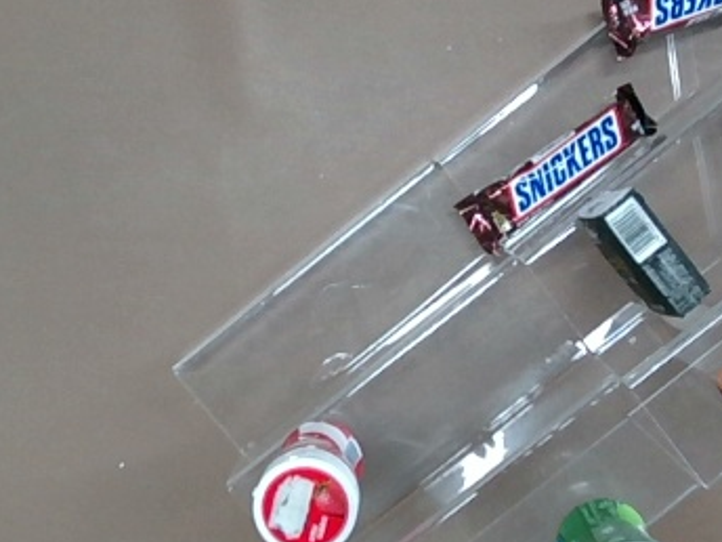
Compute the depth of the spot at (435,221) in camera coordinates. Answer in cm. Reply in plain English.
The spot at (435,221) sits about 58.1cm away.
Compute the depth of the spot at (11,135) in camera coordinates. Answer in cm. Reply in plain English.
The spot at (11,135) sits about 59.6cm away.
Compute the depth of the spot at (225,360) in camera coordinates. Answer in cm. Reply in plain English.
The spot at (225,360) sits about 59.3cm away.
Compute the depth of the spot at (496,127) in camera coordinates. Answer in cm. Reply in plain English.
The spot at (496,127) sits about 57.4cm away.
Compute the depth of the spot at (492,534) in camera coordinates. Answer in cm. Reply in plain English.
The spot at (492,534) sits about 49.2cm away.
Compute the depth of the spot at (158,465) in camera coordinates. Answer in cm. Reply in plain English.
The spot at (158,465) sits about 60.3cm away.
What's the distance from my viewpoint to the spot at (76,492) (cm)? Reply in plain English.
I'd say 60.8cm.
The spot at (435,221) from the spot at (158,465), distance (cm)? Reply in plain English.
The distance is about 26.1cm.
